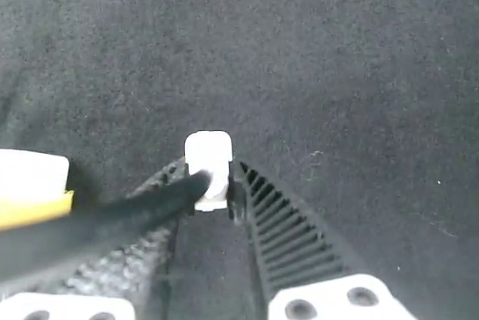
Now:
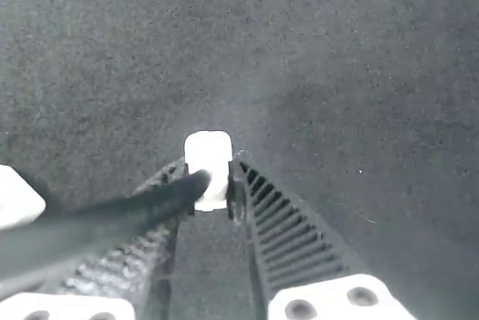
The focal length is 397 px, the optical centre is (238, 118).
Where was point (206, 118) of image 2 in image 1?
[281, 116]
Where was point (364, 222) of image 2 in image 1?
[440, 236]
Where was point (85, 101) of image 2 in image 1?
[162, 91]
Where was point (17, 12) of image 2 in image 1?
[101, 1]
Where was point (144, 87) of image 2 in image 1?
[220, 81]
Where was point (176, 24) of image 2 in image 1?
[256, 21]
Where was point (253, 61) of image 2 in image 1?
[332, 62]
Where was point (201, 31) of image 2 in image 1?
[281, 29]
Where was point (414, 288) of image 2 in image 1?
out of view
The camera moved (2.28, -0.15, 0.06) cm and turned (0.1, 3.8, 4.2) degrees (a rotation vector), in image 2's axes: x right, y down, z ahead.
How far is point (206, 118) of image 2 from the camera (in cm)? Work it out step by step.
Same point in image 1: (281, 116)
Lens distortion: small
Corrected for the turn = (281, 116) rotated by (-0.1, -3.8, -4.2) degrees = (254, 115)
Shift in x = 254 − 206 = 48 px
Pixels from centre = 254 − 238 = 16 px
Depth = (focal length × move right − pixels from centre × move ahead) / shift = (397 × 2.28 − 16 × 0.06) / 48 = (905.16 − 0.96) / 48 = 904.2 / 48 = 18.8 cm
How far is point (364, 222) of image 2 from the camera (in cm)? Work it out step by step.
Same point in image 1: (440, 236)
Lens distortion: small
Corrected for the turn = (440, 236) rotated by (-0.1, -3.8, -4.2) degrees = (416, 219)
Shift in x = 416 − 364 = 52 px
Pixels from centre = 416 − 238 = 178 px
Depth = (focal length × move right − pixels from centre × move ahead) / shift = (397 × 2.28 − 178 × 0.06) / 52 = (905.16 − 10.68) / 52 = 894.48 / 52 = 17.2 cm
